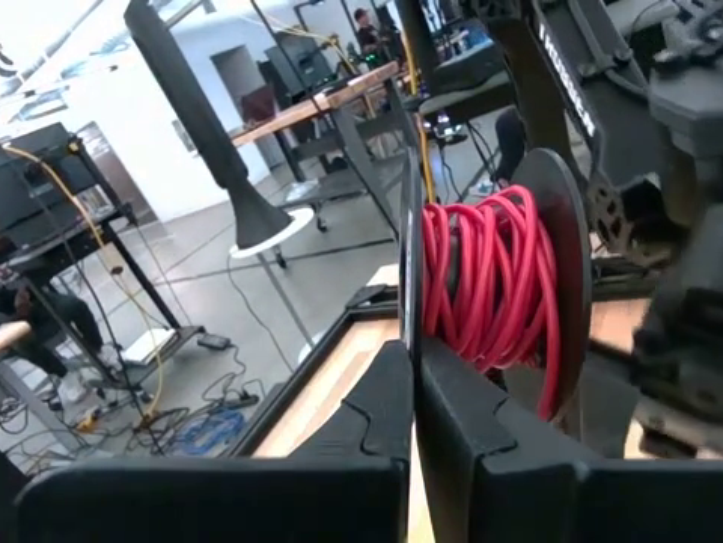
I'm trying to figure out if the point at (73, 257) or the point at (478, 103) is closer to the camera. Which? Reply in plain English. The point at (478, 103) is nearer the lens.
At what distance from the camera does the point at (83, 448) appear? Reply in plain English. It's 2.42 m away.
So how far is the point at (83, 448) from the point at (478, 103)? Reply in plain English. Best guess: 2.48 m.
camera to the point at (214, 166) longer than camera to the point at (104, 49)? no
